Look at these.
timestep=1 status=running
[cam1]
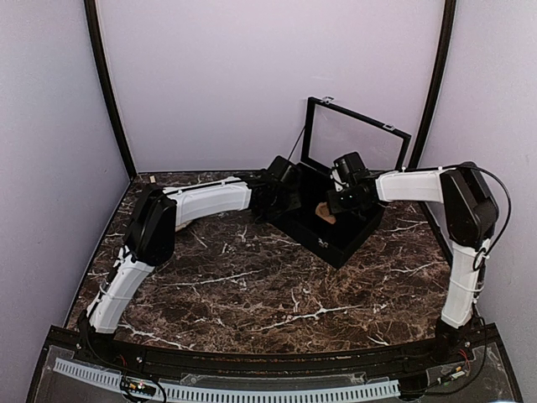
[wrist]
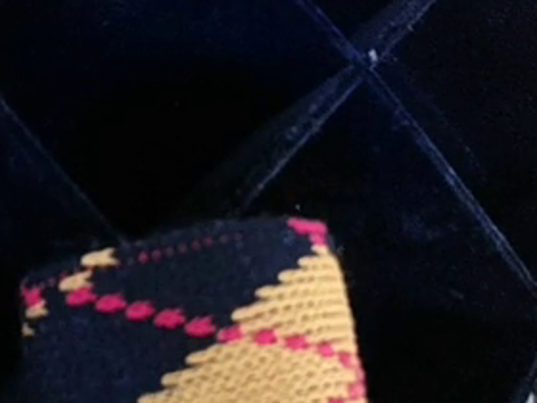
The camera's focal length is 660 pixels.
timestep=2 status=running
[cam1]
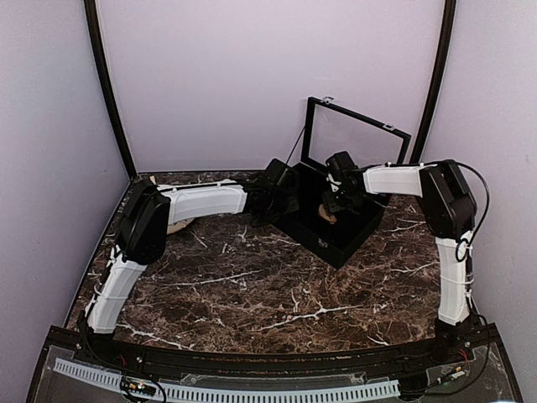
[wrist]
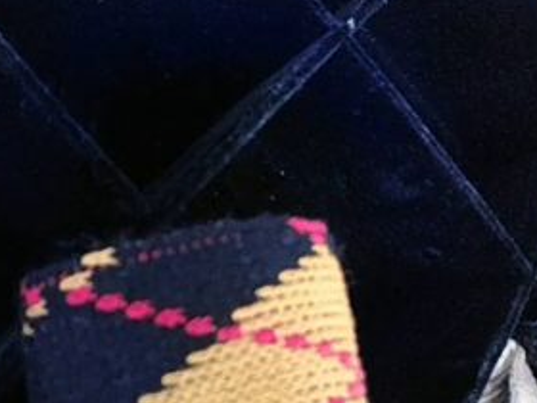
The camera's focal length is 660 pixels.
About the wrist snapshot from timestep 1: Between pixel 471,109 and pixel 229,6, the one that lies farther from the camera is pixel 471,109.
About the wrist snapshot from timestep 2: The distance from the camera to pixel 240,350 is 2.6 inches.
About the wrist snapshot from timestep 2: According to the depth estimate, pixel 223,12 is 6.8 inches from the camera.
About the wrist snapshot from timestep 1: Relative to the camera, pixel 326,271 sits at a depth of 2.9 inches.
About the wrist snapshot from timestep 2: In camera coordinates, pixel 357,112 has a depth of 6.8 inches.
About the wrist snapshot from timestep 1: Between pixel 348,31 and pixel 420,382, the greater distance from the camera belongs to pixel 348,31.
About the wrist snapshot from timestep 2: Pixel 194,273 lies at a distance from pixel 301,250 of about 0.5 inches.
